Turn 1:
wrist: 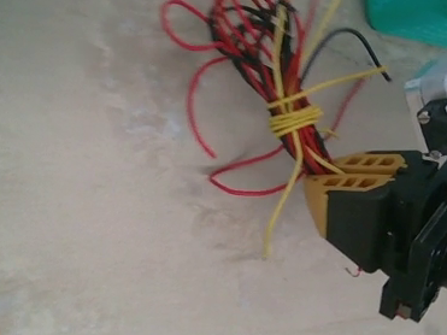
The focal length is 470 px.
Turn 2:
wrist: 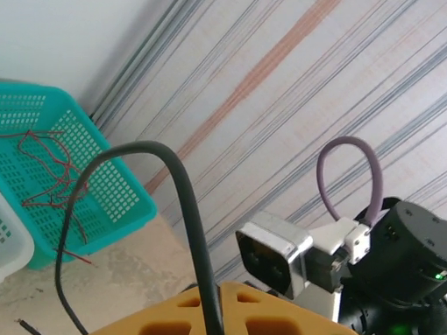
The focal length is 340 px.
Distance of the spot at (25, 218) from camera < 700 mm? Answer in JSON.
{"value": true}
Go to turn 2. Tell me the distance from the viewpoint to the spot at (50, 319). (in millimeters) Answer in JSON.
{"value_mm": 498}
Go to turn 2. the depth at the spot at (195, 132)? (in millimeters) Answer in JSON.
{"value_mm": 853}
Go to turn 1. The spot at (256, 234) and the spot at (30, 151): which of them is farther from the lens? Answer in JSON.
{"value": "spot at (256, 234)"}
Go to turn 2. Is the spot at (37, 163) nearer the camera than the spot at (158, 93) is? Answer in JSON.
{"value": true}
